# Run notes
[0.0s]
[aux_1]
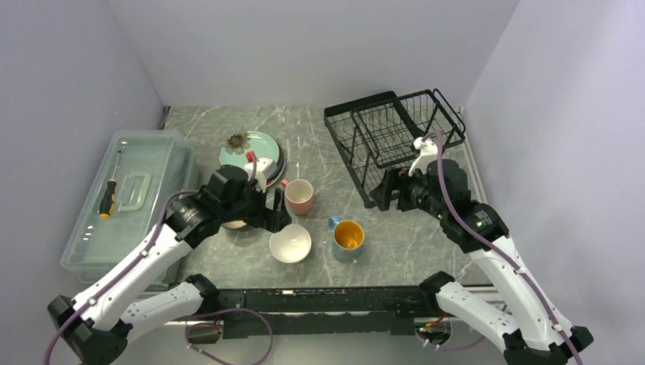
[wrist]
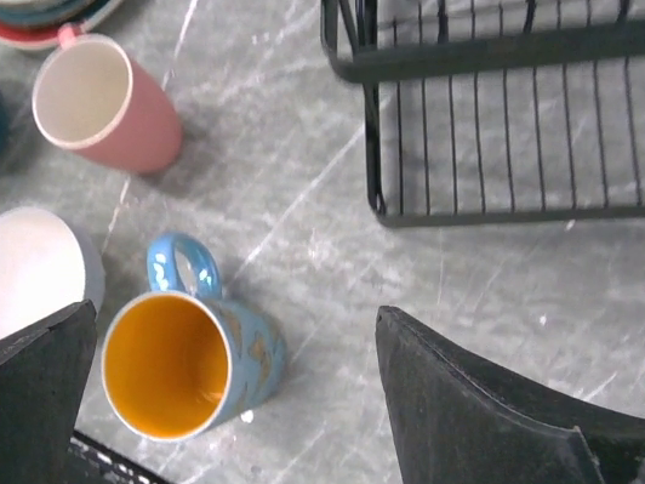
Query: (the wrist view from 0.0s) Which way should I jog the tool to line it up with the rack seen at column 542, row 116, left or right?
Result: right
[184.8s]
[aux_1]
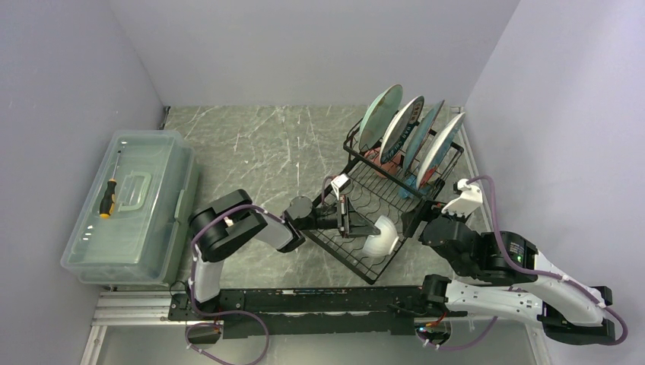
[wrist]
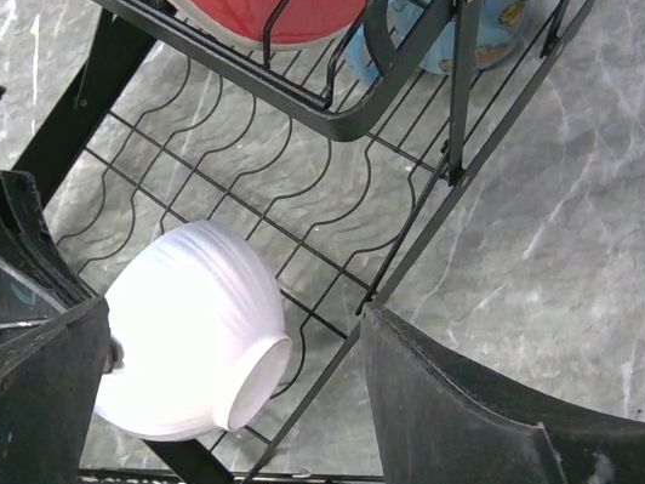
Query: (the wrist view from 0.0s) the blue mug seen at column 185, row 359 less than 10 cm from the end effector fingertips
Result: no
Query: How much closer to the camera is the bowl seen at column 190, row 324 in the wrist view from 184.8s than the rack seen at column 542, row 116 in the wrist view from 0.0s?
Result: 13.0 cm
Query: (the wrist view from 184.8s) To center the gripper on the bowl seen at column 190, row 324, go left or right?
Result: left
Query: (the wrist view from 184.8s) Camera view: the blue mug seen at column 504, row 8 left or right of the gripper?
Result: right
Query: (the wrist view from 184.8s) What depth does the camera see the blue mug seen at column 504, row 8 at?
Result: around 29.0 cm
